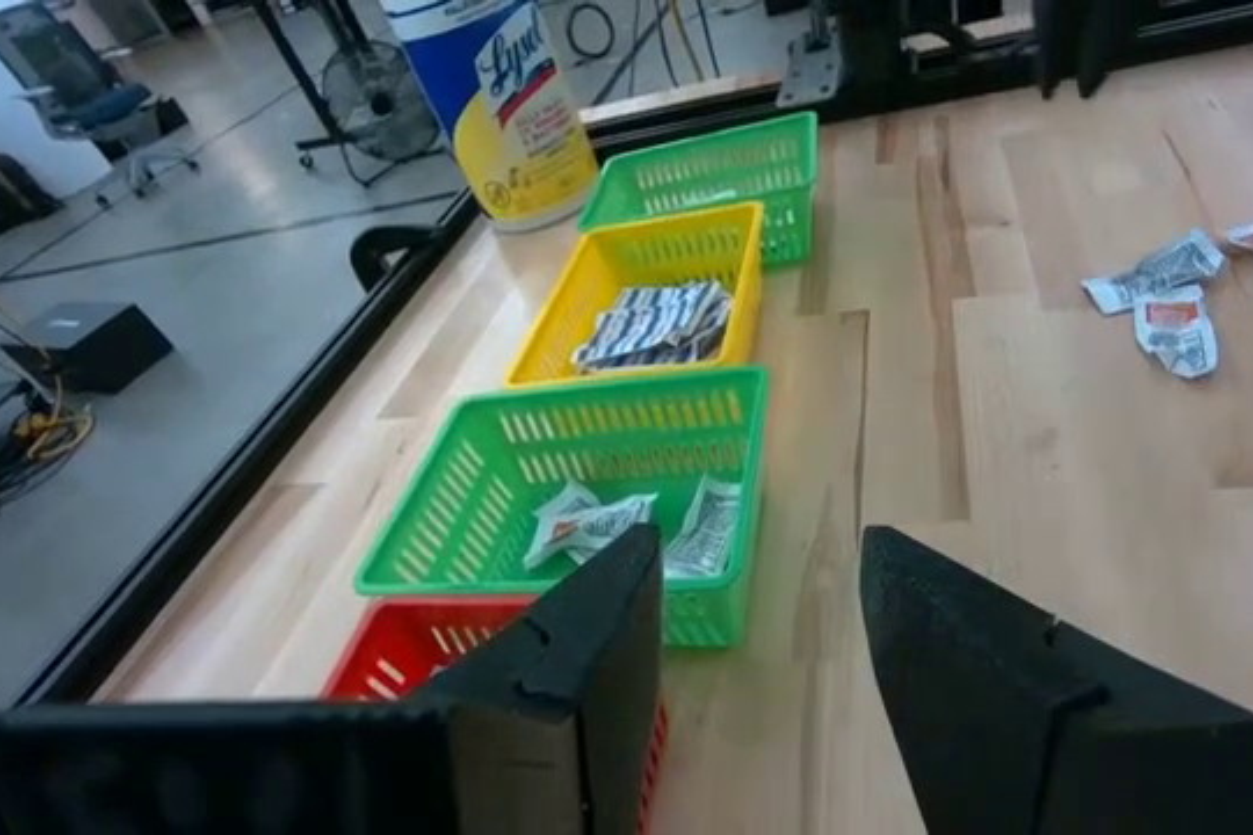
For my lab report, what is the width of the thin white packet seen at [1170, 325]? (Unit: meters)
0.032 m.
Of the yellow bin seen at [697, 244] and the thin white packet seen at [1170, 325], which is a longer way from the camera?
The yellow bin.
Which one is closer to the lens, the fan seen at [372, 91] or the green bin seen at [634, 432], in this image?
The green bin.
